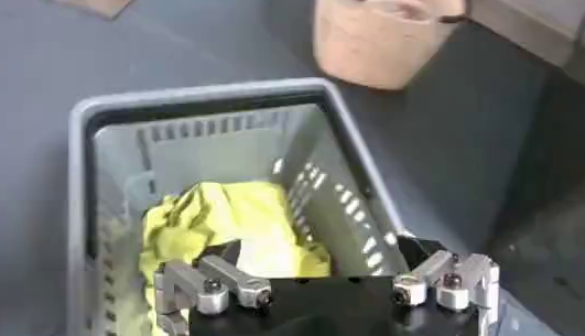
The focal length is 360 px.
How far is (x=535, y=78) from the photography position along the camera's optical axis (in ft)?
3.205

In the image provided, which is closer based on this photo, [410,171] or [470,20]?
[410,171]

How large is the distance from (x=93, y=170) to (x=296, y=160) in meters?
0.276

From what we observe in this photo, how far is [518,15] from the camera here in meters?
1.095

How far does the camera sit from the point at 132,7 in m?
0.831

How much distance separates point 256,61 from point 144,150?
0.411m

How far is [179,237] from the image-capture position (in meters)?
0.473

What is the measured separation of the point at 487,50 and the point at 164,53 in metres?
0.877

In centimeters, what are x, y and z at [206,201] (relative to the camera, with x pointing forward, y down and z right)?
(49.9, 4.5, -11.6)

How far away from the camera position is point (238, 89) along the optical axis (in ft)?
1.482

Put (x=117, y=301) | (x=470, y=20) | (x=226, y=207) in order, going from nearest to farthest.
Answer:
(x=117, y=301), (x=226, y=207), (x=470, y=20)

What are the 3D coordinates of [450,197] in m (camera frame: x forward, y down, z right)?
(0.699, 0.058, 0.307)

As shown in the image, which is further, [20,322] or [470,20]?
[470,20]

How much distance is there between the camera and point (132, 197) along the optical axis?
19.78 inches

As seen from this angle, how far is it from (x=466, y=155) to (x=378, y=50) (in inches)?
11.69

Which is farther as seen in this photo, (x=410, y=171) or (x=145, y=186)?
(x=410, y=171)

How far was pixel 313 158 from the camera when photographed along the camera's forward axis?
519 millimetres

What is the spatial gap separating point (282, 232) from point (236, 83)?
14.61 inches

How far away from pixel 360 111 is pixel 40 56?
0.648 metres

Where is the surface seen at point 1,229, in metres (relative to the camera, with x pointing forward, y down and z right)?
(0.511, 0.084, -0.399)

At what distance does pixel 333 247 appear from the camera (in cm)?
48.8

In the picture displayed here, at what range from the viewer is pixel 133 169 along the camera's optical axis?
0.474 meters

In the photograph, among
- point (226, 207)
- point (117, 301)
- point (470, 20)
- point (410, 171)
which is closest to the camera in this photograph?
point (117, 301)
